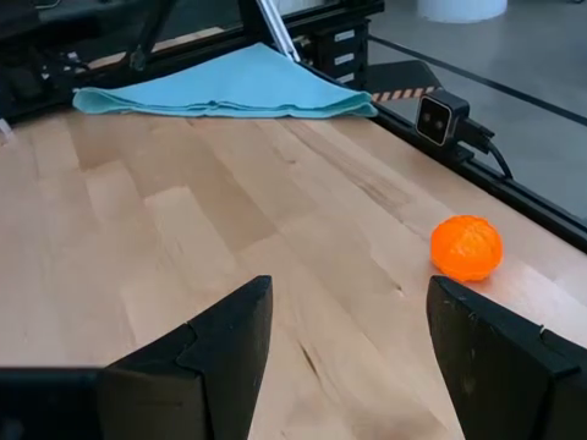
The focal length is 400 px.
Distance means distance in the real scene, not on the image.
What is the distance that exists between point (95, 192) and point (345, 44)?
1.828 ft

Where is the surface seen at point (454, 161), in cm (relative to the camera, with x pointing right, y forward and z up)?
(16.6, 40.0, 6.0)

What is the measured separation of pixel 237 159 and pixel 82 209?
17.0cm

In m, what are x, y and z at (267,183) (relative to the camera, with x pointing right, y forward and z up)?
(-0.027, 0.417, 0.038)

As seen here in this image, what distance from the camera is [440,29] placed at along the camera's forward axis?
2894mm

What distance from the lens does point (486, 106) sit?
200.9cm

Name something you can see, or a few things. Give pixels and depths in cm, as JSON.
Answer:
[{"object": "orange fruit", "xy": [466, 248], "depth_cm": 28.1}, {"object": "blue cloth", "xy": [220, 89], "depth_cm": 57.3}]

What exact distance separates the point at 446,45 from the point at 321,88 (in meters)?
2.563

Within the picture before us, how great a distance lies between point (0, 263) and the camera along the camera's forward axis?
0.375 meters

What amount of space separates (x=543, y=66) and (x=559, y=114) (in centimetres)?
58.3

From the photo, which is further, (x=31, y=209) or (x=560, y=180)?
(x=560, y=180)

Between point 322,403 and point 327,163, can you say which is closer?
point 322,403

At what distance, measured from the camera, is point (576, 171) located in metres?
1.564

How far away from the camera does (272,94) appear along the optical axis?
1.800ft

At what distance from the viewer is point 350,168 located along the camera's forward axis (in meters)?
0.421

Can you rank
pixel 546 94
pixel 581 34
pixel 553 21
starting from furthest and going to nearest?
pixel 553 21
pixel 581 34
pixel 546 94

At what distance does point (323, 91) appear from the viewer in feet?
1.764

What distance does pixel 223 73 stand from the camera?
611mm
